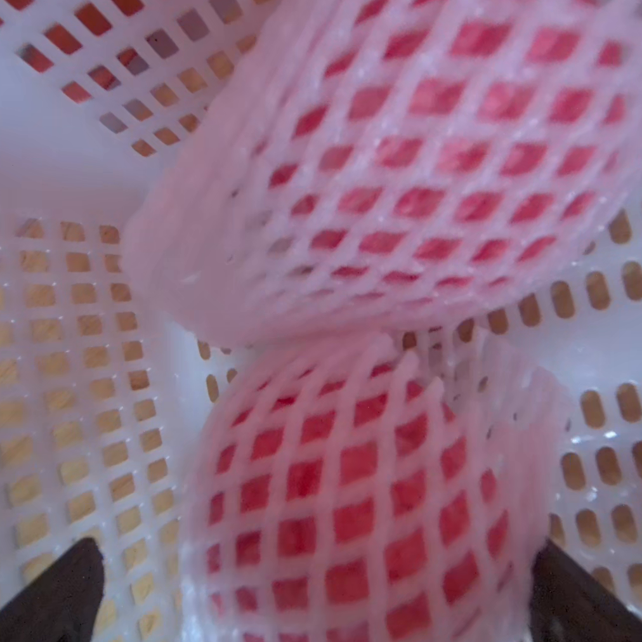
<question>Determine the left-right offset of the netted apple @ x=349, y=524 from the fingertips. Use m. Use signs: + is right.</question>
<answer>0.007</answer>
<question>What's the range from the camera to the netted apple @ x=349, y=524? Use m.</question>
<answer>0.085</answer>
